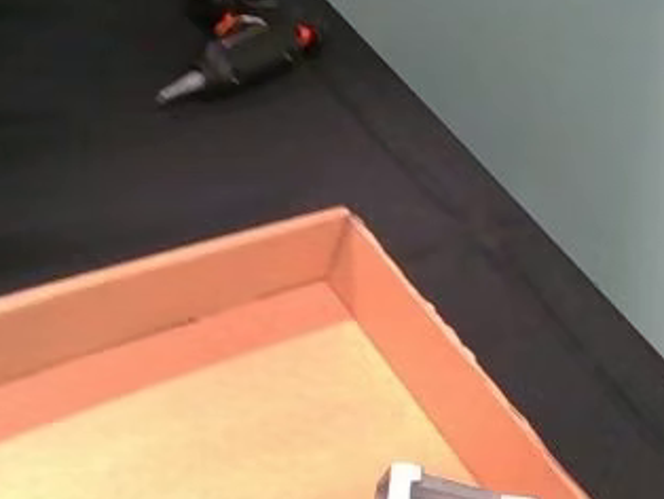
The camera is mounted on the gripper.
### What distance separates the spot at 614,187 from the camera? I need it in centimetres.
72.4 centimetres.

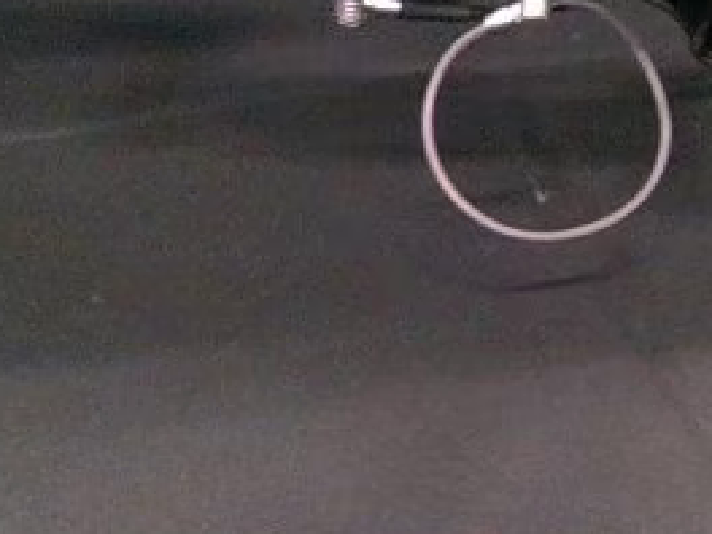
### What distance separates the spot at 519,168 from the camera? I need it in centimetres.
41.2 centimetres.

